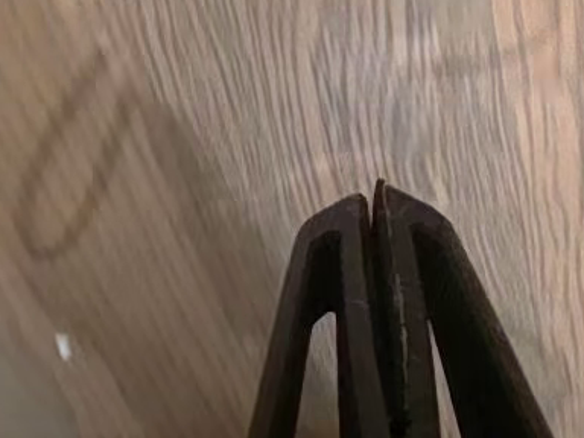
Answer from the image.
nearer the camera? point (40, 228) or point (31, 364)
point (40, 228)
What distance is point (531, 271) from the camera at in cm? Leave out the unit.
45.3
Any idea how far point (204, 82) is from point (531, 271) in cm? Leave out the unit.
18.3
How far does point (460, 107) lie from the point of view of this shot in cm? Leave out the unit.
38.4
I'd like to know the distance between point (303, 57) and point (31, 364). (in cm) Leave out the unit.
21.7
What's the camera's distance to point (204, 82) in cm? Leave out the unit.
36.8
